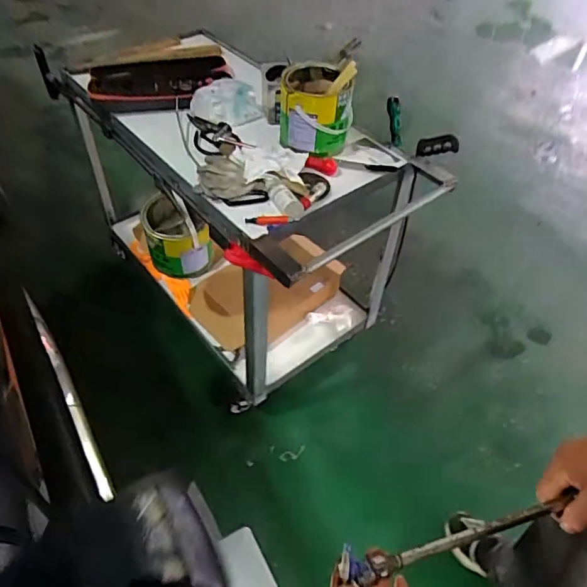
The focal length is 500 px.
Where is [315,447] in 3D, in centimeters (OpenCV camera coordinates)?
(6.0, 42.7, 138.2)

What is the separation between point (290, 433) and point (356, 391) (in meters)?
0.241

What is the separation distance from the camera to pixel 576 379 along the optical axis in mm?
1558

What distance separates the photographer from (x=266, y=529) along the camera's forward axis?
1.281 m

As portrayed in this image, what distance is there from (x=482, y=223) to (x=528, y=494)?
96.2cm

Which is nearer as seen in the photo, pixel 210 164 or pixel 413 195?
pixel 210 164

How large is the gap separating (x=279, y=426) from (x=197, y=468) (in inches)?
9.88

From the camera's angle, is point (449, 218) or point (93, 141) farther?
point (449, 218)

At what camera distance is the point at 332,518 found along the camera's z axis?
52.06 inches

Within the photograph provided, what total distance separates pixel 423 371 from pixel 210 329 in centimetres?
67.4

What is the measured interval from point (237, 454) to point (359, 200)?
75.0 cm

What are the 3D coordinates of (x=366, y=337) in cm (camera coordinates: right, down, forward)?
(23.2, 14.1, 158.7)

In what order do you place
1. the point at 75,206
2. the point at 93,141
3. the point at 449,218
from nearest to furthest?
the point at 93,141 → the point at 449,218 → the point at 75,206

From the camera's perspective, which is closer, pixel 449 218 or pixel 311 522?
pixel 311 522

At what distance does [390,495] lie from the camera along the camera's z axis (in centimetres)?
135.5

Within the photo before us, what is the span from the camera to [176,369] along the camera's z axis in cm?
146.3

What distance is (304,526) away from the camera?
1.298 metres

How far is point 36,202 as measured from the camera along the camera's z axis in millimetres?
2026

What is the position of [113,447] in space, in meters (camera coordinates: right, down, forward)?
(-0.460, 0.393, 1.270)

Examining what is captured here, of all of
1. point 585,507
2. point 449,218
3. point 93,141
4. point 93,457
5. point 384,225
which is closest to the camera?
point 585,507

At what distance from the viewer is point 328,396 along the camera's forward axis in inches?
58.03

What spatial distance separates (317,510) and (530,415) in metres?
0.687

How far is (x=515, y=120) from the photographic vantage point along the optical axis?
102.71 inches
